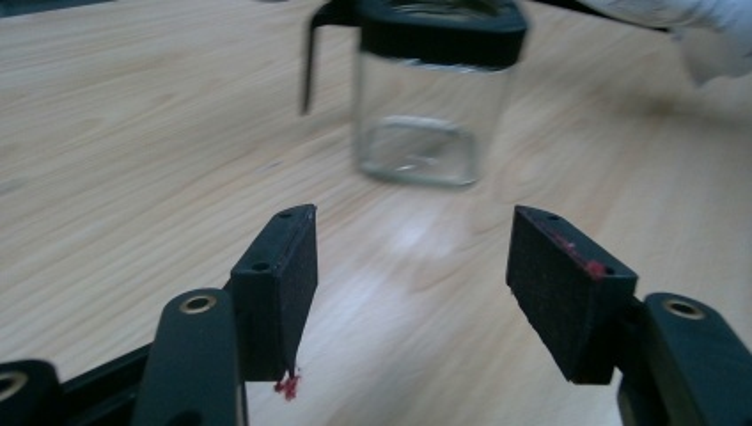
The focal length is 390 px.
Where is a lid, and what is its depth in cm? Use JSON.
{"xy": [435, 31], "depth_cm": 15.0}
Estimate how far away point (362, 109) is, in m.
0.19
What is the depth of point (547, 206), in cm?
20.0
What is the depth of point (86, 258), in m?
0.16
